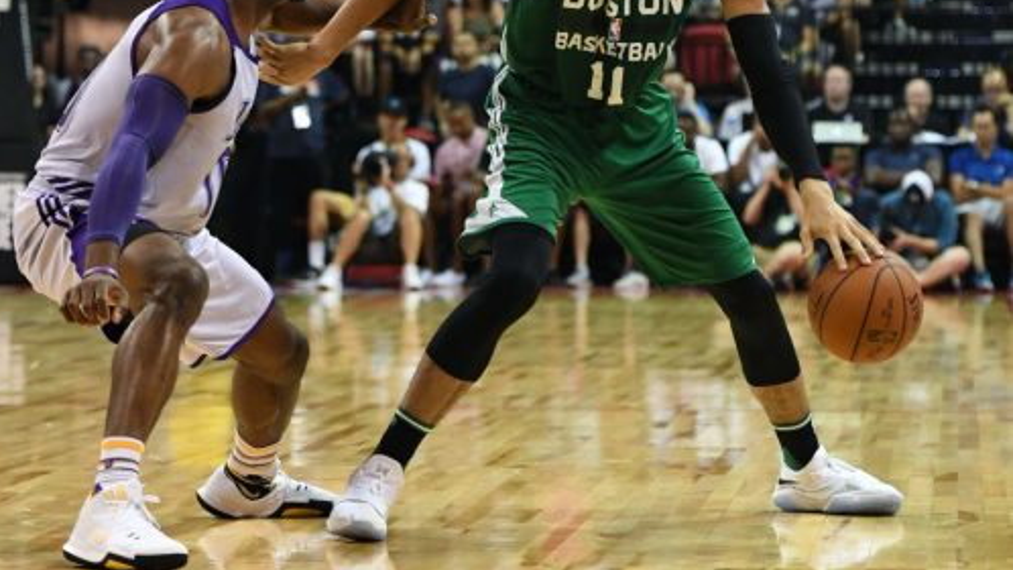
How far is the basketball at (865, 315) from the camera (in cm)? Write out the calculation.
Opposite edges: (807, 308), (924, 308)
True span: about 31.1 cm
Span in the image = 924 - 807 = 117 px
Focal length: about 2190 px
Distance from the camera = focal length * true span / span in the image = 2190 * 31.1 / 117 = 582.1 cm
